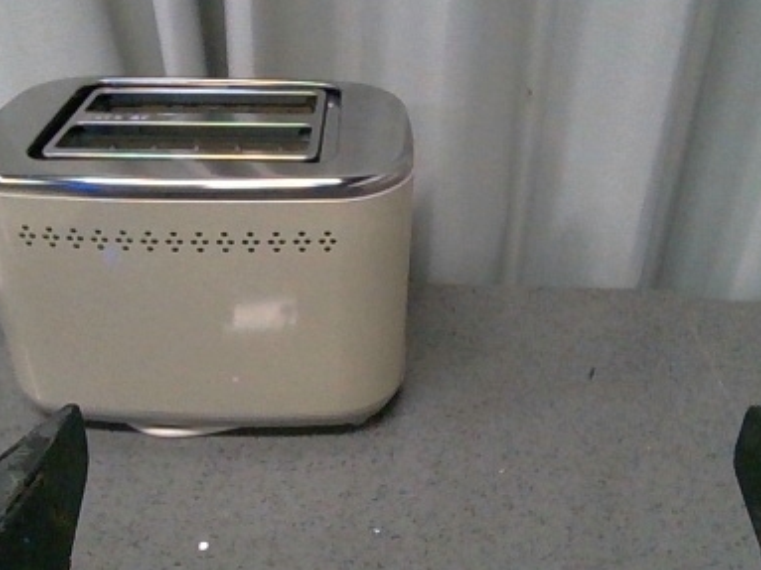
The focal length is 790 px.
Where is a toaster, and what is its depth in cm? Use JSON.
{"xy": [195, 239], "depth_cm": 41.3}
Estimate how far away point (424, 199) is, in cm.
63.2
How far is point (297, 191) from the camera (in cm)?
40.0
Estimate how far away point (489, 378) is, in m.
0.55
